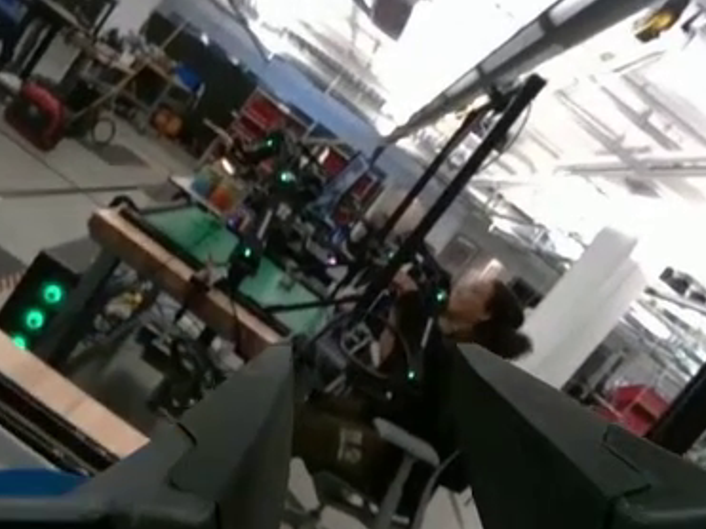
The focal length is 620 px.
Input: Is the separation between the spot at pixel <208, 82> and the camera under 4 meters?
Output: no
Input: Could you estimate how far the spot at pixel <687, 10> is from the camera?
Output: I'd say 321.6 centimeters.
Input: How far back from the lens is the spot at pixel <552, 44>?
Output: It's roughly 277.0 centimeters from the lens.
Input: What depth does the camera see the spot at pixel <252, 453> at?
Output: Close to 6.8 centimeters.
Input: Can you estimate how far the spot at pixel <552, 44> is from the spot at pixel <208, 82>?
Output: Roughly 369.6 centimeters.
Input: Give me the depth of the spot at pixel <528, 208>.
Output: About 551.5 centimeters from the camera.
